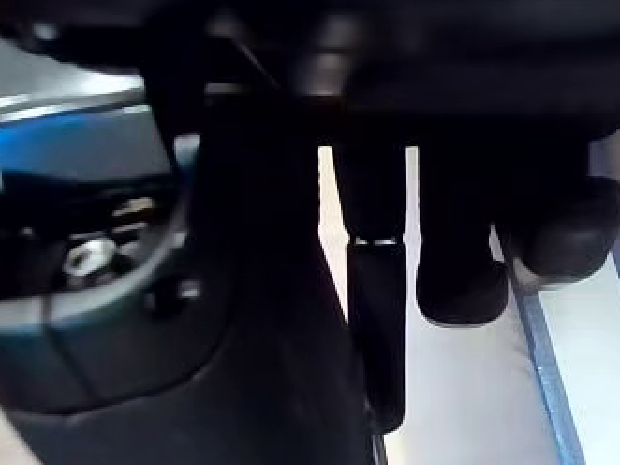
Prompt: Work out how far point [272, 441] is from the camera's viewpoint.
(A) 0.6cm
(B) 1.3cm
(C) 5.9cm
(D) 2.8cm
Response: C

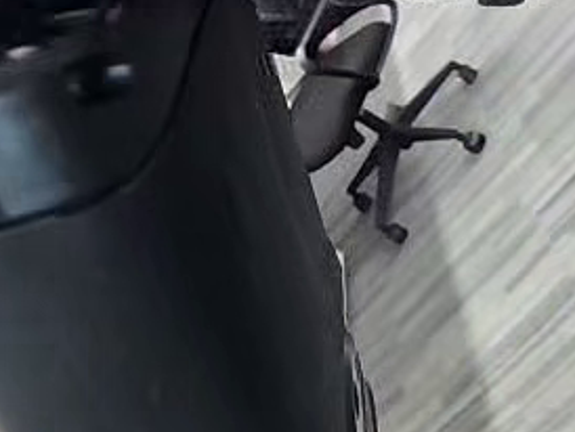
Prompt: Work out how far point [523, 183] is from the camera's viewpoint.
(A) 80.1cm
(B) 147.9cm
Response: B

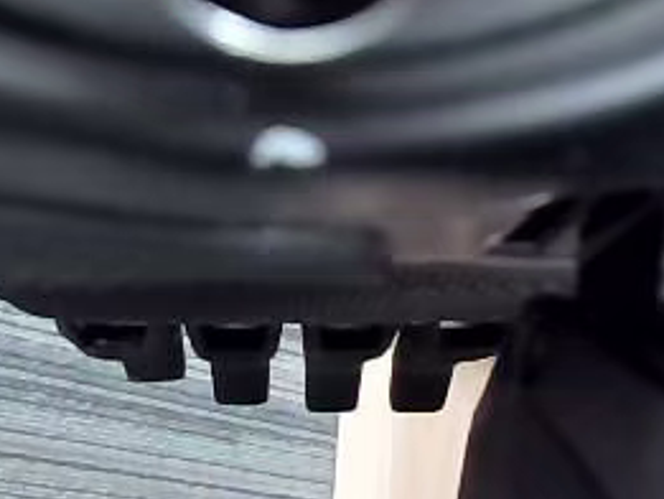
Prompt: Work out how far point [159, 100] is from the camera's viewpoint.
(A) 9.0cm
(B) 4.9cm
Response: B

